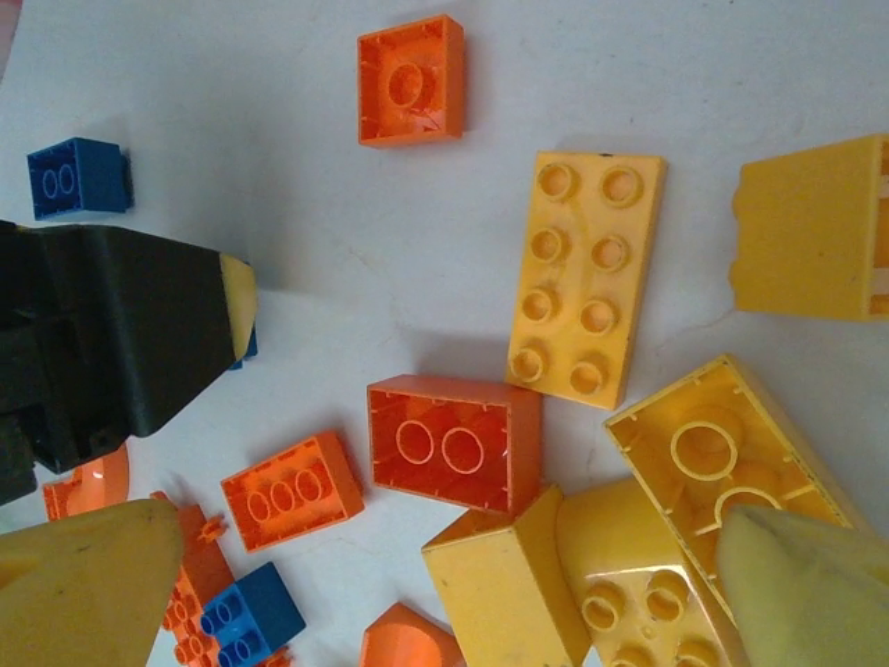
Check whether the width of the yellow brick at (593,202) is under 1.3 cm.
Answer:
no
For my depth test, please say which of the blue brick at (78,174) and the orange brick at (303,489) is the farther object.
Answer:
Farther: the blue brick
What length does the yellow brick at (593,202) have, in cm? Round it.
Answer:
I make the yellow brick at (593,202) about 6 cm.
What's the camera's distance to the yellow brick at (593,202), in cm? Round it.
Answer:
Looks like 14 cm.
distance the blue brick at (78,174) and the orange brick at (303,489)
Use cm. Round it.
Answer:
Around 17 cm, point to point.
